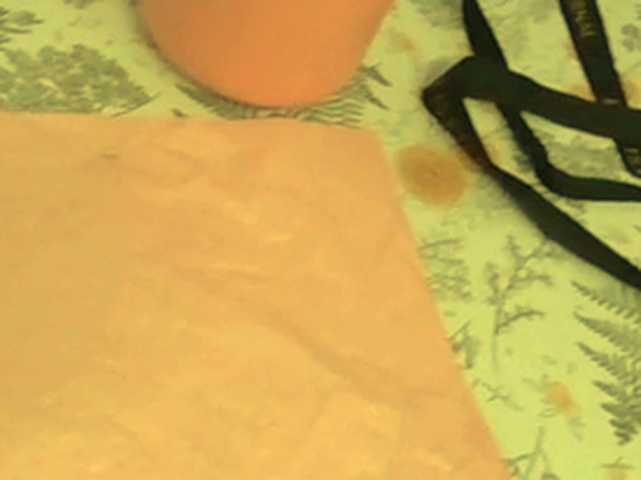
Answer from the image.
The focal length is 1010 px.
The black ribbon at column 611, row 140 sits 61.6 cm from the camera.
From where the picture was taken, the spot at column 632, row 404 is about 50.3 cm away.
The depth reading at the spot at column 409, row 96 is 56.7 cm.
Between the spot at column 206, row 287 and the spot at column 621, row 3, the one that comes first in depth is the spot at column 206, row 287.
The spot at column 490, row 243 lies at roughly 52.6 cm from the camera.
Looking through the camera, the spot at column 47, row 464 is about 36.5 cm away.
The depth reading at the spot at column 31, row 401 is 37.5 cm.
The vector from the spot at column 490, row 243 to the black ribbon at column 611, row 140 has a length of 14.0 cm.
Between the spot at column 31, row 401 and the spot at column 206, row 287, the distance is 9.5 cm.
